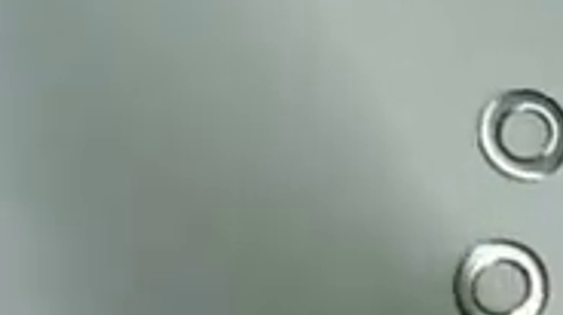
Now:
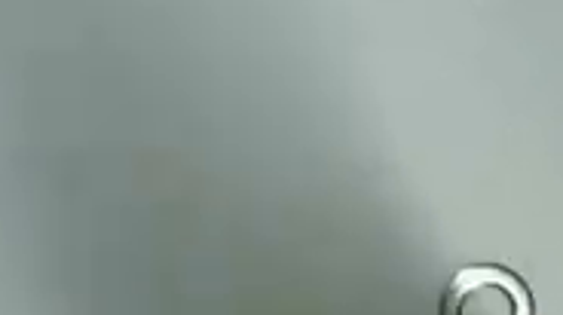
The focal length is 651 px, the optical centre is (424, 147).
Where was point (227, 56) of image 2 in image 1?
out of view
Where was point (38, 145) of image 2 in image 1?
[103, 0]
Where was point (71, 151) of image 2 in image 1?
[135, 2]
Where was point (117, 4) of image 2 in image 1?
out of view
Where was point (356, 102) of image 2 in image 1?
out of view
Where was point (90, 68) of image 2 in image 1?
out of view
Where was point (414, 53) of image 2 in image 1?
out of view
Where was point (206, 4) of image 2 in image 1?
out of view
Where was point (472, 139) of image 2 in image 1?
out of view
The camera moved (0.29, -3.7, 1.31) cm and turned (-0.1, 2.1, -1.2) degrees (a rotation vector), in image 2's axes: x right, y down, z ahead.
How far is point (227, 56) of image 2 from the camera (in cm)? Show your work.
Same point in image 1: out of view, so can't triangulate
Depth ≈ 13.2 cm
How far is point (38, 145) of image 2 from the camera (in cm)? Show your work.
Same point in image 1: (103, 0)
Lens distortion: too large to triangulate
Depth ≈ 12.5 cm
